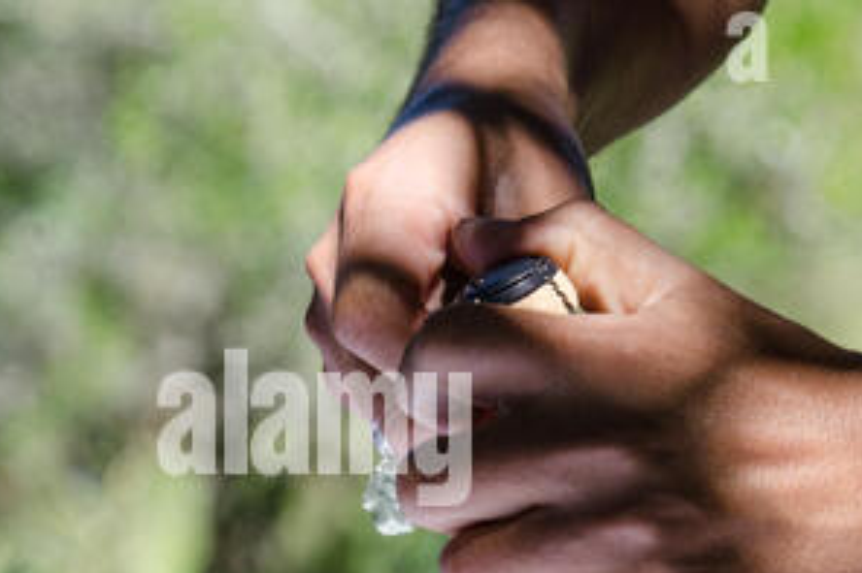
Q: Estimate depth: the spot at <647, 388>. Round it. Answer in a sentence.
A: The distance between the lens and the spot at <647, 388> is 64cm.
Q: Compute the depth of the spot at <551, 367> in camera coordinates. Round it. Answer in a sentence.
A: The depth of the spot at <551, 367> is 64cm.
Q: Distance of the bottle cork from the lens? Round it. Answer in a sentence.
A: The camera is separated from the bottle cork by 67cm.
